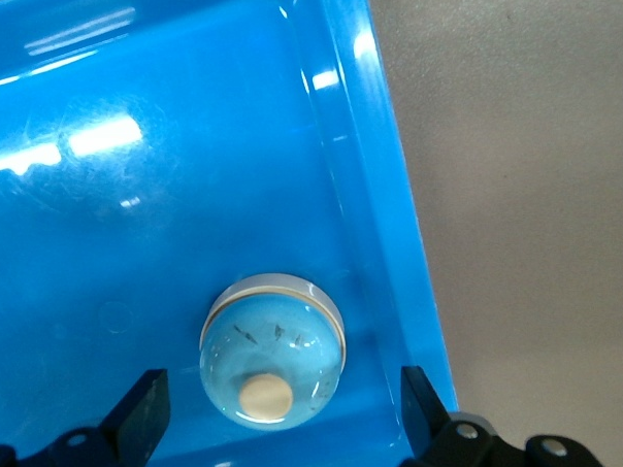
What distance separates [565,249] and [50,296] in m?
0.231

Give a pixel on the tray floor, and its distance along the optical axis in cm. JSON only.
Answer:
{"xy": [132, 218], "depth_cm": 16.8}

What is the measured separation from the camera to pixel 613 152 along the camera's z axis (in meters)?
0.163

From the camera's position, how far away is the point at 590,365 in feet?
0.627

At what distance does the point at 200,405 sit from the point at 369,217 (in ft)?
0.429

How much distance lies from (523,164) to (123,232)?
171 millimetres

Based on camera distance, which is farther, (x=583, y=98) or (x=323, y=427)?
(x=323, y=427)

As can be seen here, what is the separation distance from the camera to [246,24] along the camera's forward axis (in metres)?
0.144

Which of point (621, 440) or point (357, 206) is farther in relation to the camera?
point (621, 440)

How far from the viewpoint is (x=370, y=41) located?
122 millimetres

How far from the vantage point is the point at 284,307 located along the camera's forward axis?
15.1cm

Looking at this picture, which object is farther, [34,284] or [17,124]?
[34,284]

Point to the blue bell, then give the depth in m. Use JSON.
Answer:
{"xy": [271, 353], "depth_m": 0.145}

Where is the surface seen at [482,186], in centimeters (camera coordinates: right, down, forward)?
(7.2, -2.0, 16.7)

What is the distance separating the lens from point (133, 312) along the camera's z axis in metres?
0.182

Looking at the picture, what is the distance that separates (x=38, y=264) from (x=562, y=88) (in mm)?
231

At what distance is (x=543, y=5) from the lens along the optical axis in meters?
0.148

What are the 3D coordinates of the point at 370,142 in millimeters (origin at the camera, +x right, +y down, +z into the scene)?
(20, -30, 131)

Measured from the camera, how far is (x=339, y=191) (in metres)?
0.160
